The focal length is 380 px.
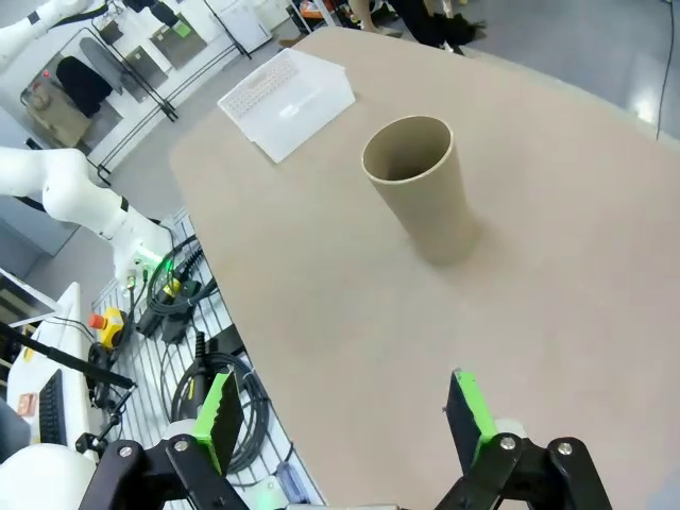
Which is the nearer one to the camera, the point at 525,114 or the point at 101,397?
the point at 525,114

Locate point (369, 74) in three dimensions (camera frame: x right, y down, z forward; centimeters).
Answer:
(5.3, -38.9, 70.9)

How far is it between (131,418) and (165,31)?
360.2 centimetres

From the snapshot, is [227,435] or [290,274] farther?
[290,274]

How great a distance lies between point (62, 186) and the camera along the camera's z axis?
2.139 ft

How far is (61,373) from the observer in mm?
842

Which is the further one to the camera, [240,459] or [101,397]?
[101,397]

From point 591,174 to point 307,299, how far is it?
395 mm

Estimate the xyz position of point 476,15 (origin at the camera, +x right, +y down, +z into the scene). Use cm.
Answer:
(93.7, -177.4, 218.3)

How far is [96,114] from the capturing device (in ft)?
10.196

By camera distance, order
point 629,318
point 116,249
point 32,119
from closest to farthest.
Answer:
point 629,318 < point 116,249 < point 32,119

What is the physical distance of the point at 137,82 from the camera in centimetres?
310.3

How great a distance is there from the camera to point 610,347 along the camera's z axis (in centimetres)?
30.4

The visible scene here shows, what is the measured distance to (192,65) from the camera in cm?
327.8

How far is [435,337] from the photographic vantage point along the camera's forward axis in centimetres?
39.5

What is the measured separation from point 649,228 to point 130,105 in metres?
4.146

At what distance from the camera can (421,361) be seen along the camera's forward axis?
38.8 centimetres

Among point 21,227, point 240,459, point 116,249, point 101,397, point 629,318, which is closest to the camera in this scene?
point 629,318

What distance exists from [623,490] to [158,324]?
90.1 cm

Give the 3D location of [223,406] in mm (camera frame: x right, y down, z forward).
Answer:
(-39, 45, 117)

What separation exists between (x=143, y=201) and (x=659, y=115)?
340.5cm

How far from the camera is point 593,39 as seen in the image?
1636mm

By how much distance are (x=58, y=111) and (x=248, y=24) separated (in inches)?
79.39
